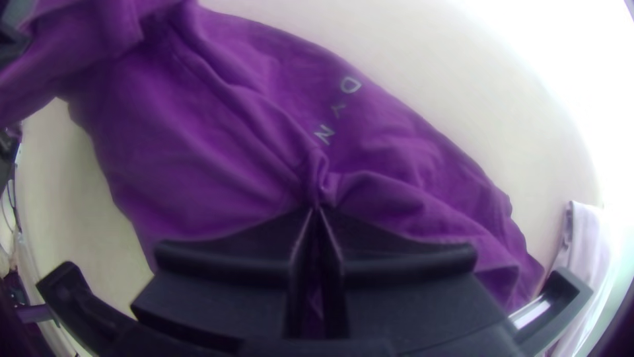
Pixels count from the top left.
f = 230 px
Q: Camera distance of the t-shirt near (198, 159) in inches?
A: around 4.2 in
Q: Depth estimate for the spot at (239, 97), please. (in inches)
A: around 4.6 in
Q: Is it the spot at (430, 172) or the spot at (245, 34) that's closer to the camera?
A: the spot at (430, 172)
